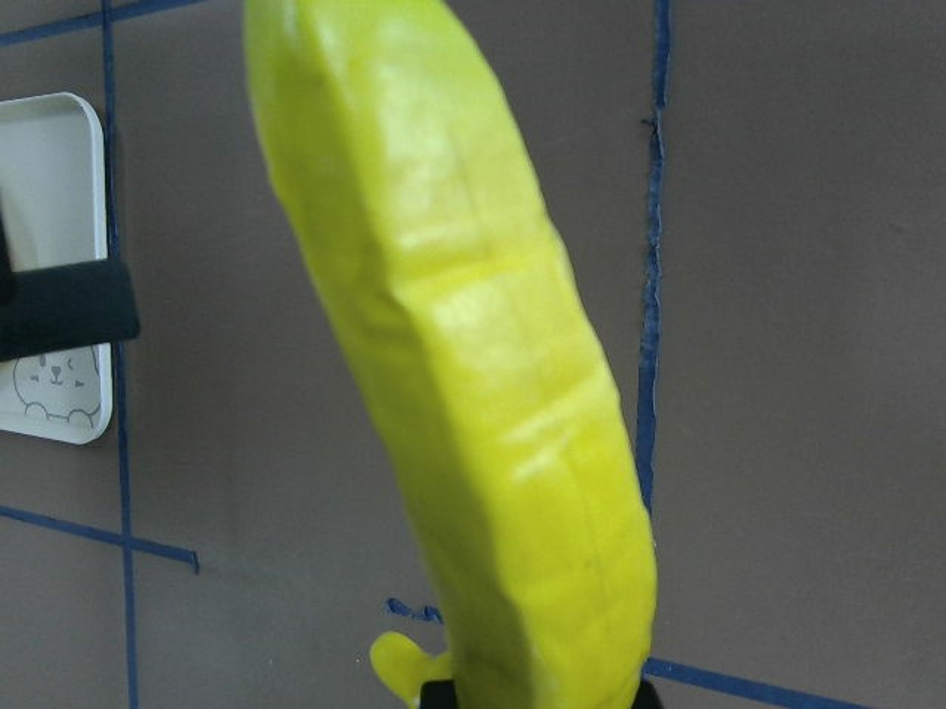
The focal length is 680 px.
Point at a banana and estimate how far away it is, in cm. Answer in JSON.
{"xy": [402, 176], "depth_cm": 10.4}
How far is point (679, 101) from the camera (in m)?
0.337
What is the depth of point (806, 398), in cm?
32.5
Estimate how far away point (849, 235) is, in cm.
31.2
